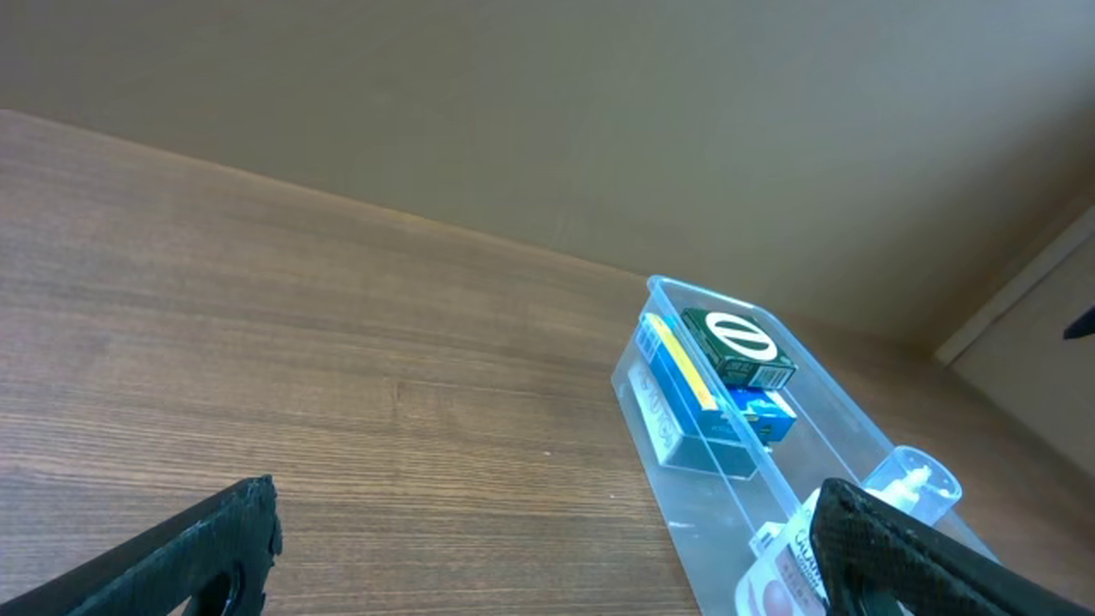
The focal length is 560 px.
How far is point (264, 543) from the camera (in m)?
0.091
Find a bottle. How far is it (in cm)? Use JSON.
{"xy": [781, 587], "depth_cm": 26.3}
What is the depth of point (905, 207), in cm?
76.4
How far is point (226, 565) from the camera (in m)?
0.081
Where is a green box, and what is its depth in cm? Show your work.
Position in the image: (750, 361)
Endpoints: (702, 310), (774, 389)
Span in the image = sqrt((774 - 702)^2 + (389 - 310)^2) = 107 px
Actual span: about 7.5 cm
Distance from the camera = focal length * actual span / span in the image = 560 * 7.5 / 107 = 39.3 cm
